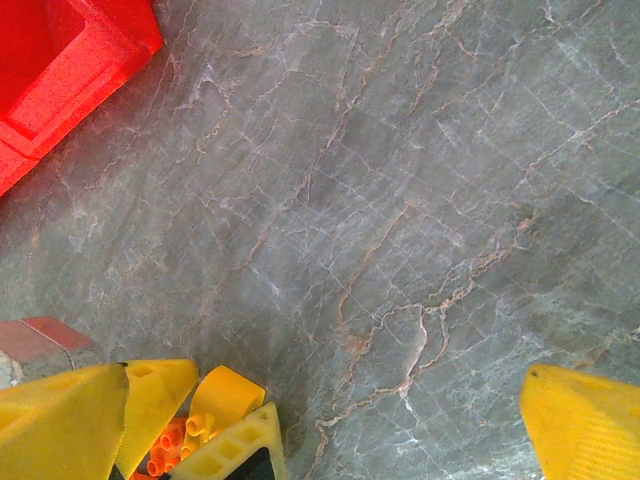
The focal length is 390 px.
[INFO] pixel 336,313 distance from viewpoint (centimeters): 18.1
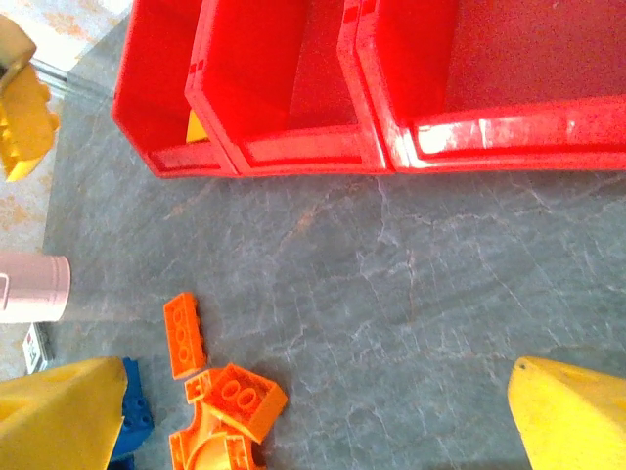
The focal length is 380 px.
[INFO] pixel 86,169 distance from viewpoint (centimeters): 53.6
